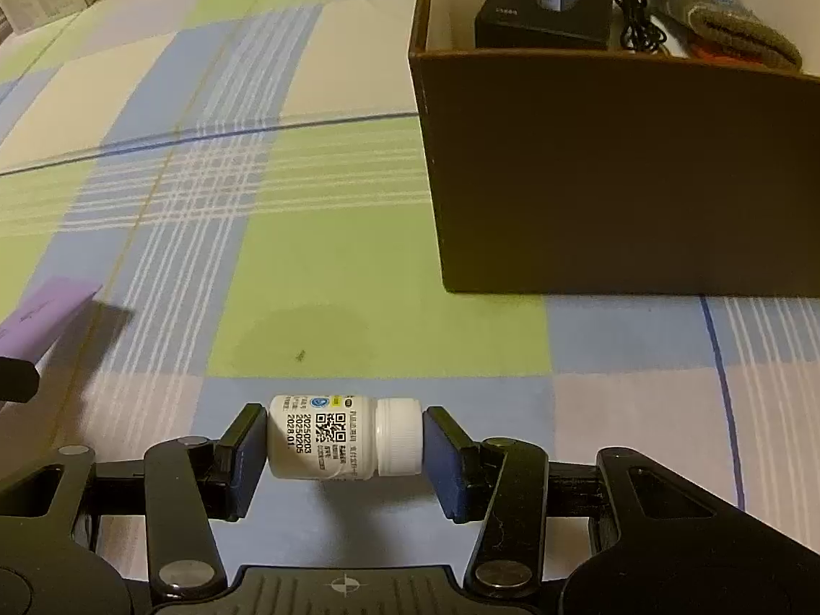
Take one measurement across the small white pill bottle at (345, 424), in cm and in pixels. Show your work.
Real span ≈ 2.2 cm
Endpoints: (345, 395), (345, 478)
Span in pixels = 478 − 395 = 83 px
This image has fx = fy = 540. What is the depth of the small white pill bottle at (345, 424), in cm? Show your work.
Depth = focal length × real span ÷ span in pixels = 540 × 2.2 ÷ 83 = 14.3 cm
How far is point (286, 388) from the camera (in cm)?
22.2
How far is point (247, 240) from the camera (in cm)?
27.9
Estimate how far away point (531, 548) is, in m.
0.062
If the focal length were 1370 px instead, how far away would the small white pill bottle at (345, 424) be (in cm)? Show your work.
Depth = focal length × real span ÷ span in pixels = 1370 × 2.2 ÷ 83 = 36.3 cm
